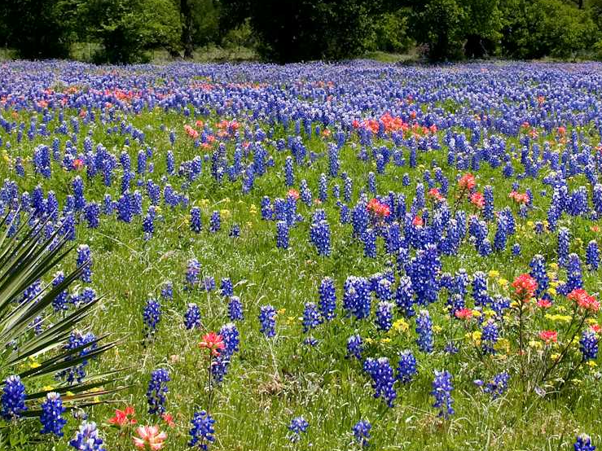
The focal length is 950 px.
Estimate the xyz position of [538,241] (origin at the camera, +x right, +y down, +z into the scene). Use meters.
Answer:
(2.17, 0.14, 8.52)

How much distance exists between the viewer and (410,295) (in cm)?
644

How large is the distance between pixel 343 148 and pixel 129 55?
2886 cm

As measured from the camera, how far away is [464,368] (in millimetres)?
5523

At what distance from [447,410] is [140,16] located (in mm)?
38037

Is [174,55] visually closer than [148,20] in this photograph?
No

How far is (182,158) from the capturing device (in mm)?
13176

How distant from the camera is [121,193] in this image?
34.5ft

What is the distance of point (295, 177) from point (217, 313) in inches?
202

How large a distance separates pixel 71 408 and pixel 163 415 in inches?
17.1

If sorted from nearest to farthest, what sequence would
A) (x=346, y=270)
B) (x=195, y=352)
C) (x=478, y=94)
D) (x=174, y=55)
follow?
(x=195, y=352)
(x=346, y=270)
(x=478, y=94)
(x=174, y=55)

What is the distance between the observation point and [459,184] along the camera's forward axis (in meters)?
10.6

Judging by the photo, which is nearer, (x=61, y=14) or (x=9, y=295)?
(x=9, y=295)

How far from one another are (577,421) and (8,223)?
10.4ft

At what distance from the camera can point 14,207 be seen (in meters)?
8.96

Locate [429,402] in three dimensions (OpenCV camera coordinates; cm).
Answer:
(72, 99, 529)

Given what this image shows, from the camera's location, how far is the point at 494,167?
12.2m

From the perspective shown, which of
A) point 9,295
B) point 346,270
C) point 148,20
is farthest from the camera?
point 148,20

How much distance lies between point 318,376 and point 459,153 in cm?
777

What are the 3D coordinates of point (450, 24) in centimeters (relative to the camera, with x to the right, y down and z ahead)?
(626, -839, 3921)

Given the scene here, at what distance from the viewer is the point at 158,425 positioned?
15.4 feet

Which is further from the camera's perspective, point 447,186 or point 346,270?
point 447,186

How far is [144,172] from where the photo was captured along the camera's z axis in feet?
38.4
